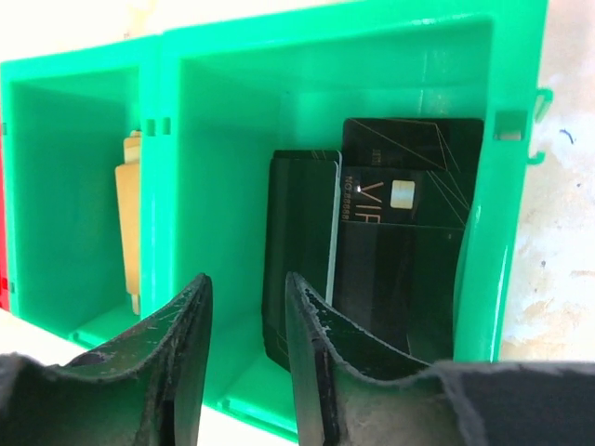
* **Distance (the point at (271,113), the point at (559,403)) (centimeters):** 17.2
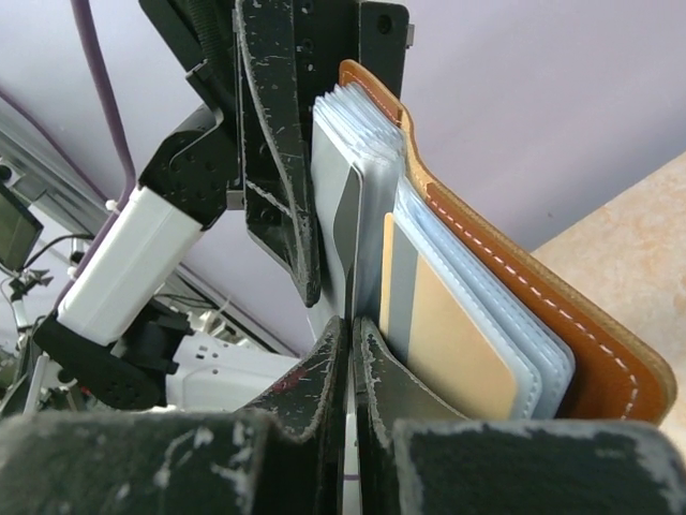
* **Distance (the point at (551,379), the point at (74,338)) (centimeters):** 42.9
